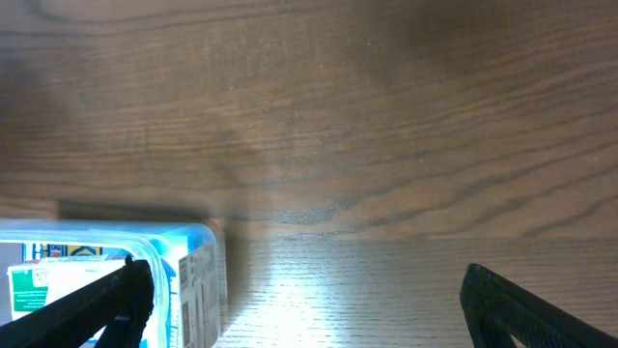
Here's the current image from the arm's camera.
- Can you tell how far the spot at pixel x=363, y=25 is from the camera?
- Approx. 25.0 centimeters
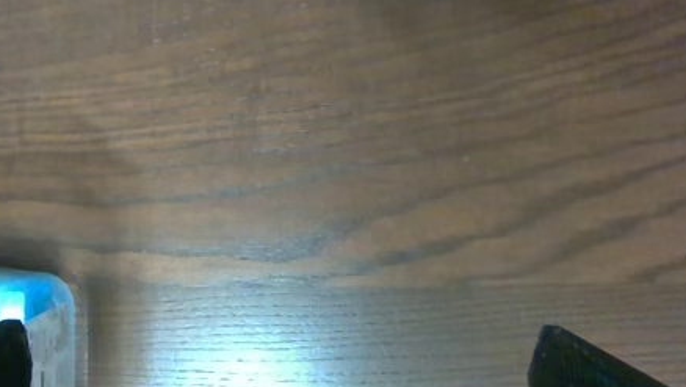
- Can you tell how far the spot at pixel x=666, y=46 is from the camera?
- Approx. 24.2 centimeters
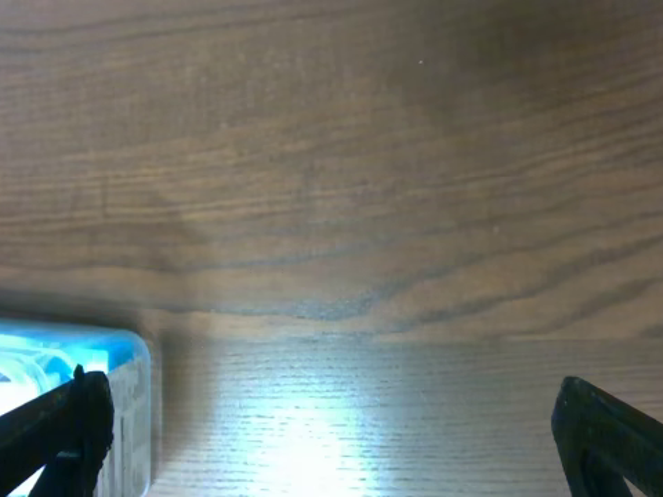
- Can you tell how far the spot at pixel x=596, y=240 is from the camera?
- Approx. 23.2 centimeters
